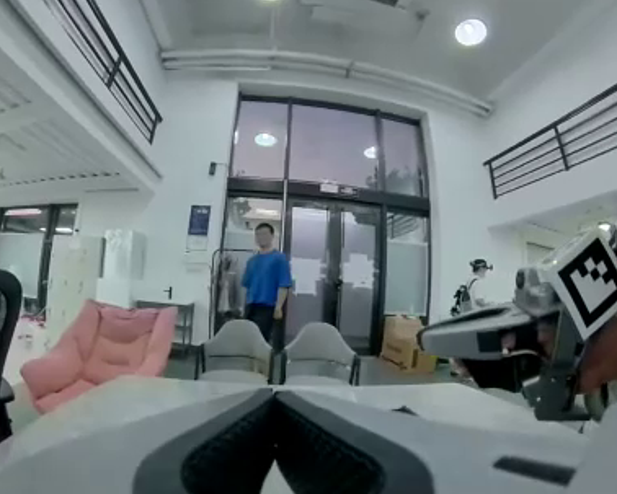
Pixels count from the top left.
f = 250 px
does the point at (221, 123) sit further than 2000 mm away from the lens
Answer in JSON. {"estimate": true}
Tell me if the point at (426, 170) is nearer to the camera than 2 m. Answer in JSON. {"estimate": false}
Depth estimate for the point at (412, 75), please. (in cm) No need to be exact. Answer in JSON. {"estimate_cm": 399}
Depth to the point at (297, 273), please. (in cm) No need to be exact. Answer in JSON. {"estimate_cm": 384}
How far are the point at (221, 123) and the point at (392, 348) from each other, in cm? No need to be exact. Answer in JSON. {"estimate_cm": 442}
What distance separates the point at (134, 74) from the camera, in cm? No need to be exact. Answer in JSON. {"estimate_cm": 241}
